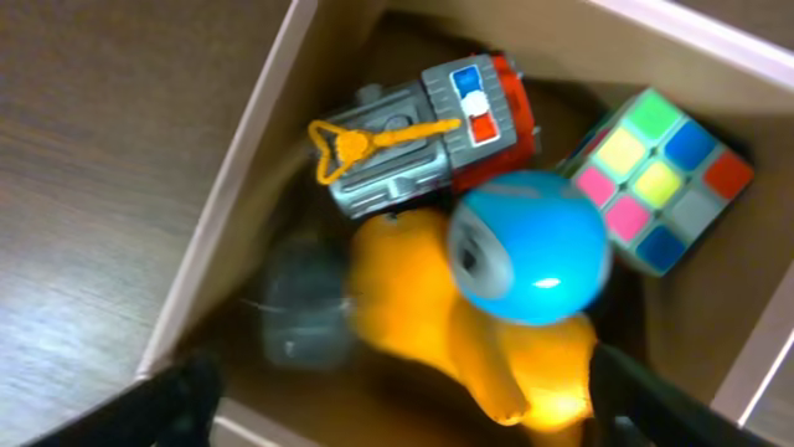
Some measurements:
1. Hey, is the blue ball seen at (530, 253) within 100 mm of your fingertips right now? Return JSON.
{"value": true}
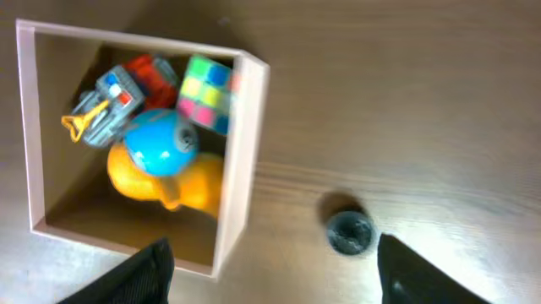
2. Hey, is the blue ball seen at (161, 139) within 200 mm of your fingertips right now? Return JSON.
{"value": true}
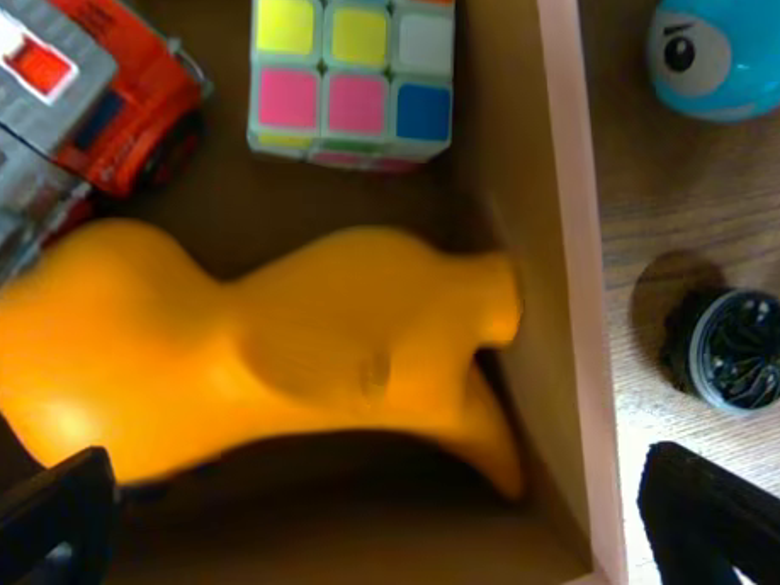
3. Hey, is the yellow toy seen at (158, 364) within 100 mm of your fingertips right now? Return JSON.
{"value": true}
